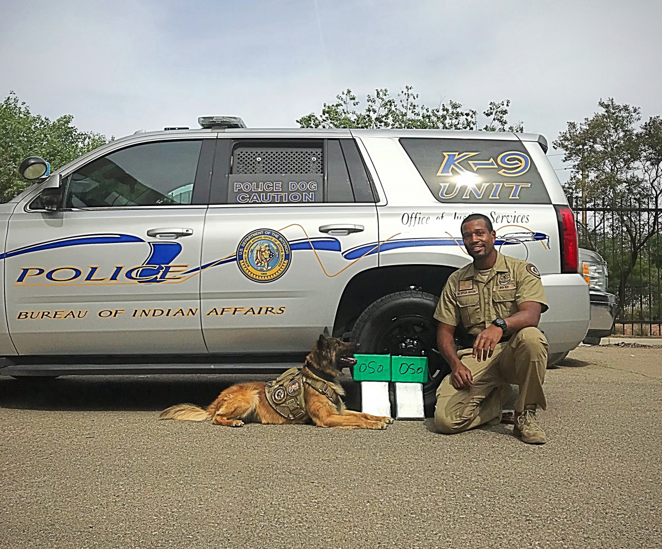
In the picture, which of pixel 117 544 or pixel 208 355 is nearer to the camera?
pixel 117 544

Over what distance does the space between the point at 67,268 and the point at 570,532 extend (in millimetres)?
3631

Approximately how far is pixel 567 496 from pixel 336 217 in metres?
2.43

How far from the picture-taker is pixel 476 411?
4.45 metres

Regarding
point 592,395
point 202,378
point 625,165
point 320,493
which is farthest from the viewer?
point 625,165

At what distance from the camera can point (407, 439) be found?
423 centimetres

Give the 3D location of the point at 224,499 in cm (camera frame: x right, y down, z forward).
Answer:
(-50, 105, 309)

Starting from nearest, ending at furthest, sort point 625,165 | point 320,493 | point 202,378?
point 320,493 < point 202,378 < point 625,165

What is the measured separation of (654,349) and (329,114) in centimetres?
1215

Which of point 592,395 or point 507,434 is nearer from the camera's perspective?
point 507,434

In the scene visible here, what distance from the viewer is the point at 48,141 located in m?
38.0

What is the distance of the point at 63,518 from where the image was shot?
2.84 m

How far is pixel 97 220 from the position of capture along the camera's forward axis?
4.75m

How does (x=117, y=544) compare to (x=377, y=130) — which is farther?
(x=377, y=130)

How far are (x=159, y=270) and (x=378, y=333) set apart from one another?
1626 millimetres

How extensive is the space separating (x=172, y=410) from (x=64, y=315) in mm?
1017

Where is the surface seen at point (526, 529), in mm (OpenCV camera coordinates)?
(796, 1036, 2693)

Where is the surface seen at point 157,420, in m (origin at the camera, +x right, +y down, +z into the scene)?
(-1.25, 1.05, 4.79)

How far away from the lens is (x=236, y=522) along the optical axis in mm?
2779

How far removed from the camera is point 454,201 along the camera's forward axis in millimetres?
4824

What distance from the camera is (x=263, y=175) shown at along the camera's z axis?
4.93 metres

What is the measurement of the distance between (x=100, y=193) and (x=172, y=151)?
0.62 m

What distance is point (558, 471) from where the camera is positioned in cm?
352
